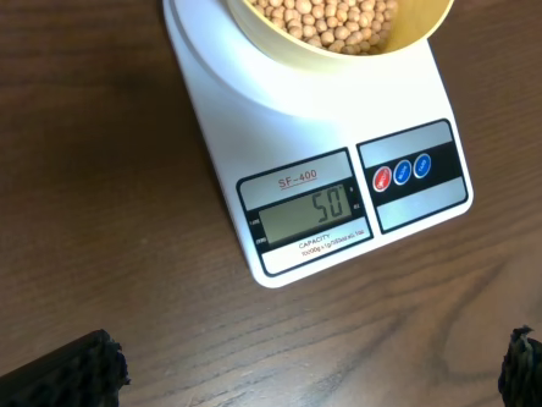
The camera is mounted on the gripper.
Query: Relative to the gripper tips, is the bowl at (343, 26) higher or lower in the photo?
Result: higher
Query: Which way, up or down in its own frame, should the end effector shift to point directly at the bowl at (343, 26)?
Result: up
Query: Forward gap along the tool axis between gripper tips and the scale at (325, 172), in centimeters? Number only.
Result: 14.2
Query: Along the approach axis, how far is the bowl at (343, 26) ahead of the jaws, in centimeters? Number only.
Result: 15.4
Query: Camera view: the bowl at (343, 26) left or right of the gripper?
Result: right
